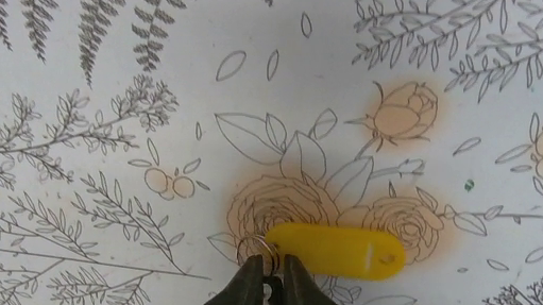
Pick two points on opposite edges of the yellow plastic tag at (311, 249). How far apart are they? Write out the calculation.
Actual span ~ 5.1 cm
Edges: (260, 246), (405, 256)
Span in the image = sqrt((405 - 260)**2 + (256 - 246)**2) = 145 px
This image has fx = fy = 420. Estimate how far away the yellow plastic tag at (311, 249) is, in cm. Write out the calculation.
Distance = focal length * actual span / span in the image = 420 * 5.1 / 145 = 14.8 cm
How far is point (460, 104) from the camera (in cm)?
12.3
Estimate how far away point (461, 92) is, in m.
0.12
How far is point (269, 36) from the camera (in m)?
0.12
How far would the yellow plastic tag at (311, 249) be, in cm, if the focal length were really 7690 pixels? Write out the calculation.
Distance = focal length * actual span / span in the image = 7690 * 5.1 / 145 = 270.5 cm
